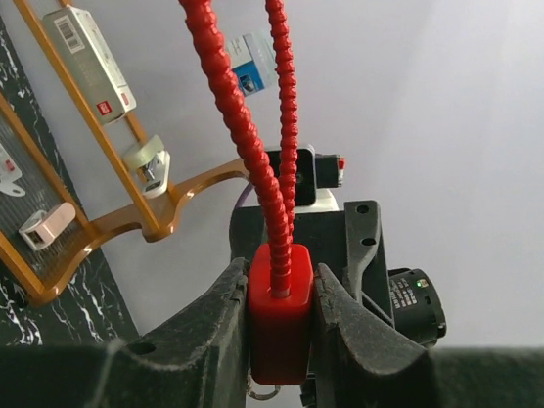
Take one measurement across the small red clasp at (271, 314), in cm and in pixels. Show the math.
True span ≈ 1.6 cm
Opposite edges: (249, 314), (310, 314)
Span in the image = 310 - 249 = 61 px
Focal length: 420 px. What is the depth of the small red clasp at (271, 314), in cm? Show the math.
Depth = focal length · true span / span in the image = 420 · 1.6 / 61 = 11.0 cm
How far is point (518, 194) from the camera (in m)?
0.69
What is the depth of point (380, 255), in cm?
24.7
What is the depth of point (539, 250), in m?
0.71
